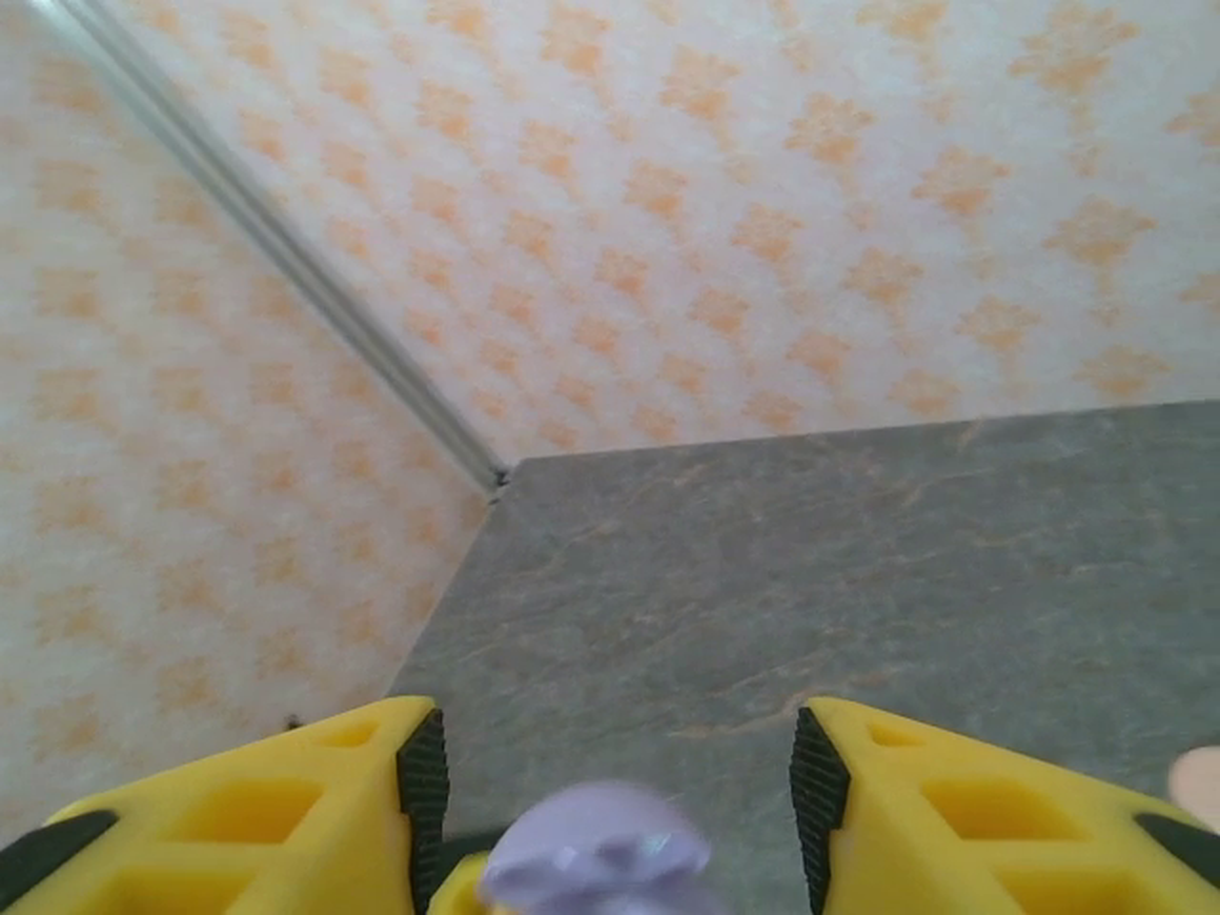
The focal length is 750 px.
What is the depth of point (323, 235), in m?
0.796
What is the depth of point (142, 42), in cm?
68.3
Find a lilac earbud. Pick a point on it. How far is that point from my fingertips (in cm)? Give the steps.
Where the fingertips would meet: pixel (620, 731), depth ≈ 9.3 cm
Lilac earbud: pixel (603, 847), depth ≈ 14.5 cm
Forward = object depth - fingertip depth = 14.5 - 9.3 = 5.2 cm
Right of the fingertips ≈ -0.3 cm
Down from the fingertips ≈ 4.3 cm
Total distance = √(forward² + right² + down²) = √(5.2² + (-0.3)² + 4.3²) = 6.8 cm
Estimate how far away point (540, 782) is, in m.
0.613
